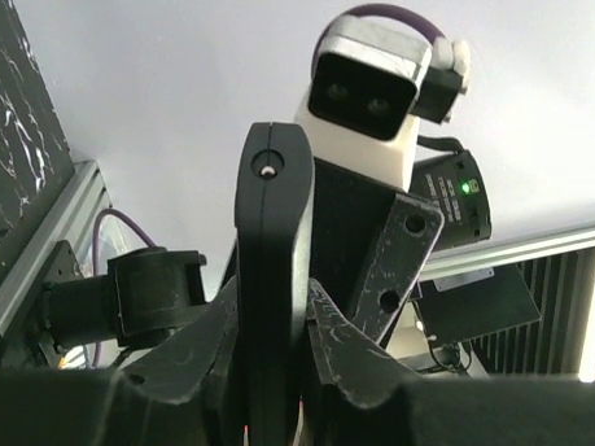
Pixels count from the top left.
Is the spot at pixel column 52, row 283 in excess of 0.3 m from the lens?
Yes
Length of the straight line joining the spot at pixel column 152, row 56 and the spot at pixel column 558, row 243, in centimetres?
72.9 cm
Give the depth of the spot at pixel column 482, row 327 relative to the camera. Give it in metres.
0.987 m
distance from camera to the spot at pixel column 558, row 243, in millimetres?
888 mm
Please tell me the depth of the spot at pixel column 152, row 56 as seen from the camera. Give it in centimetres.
66.6 cm
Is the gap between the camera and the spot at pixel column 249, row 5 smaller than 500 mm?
No
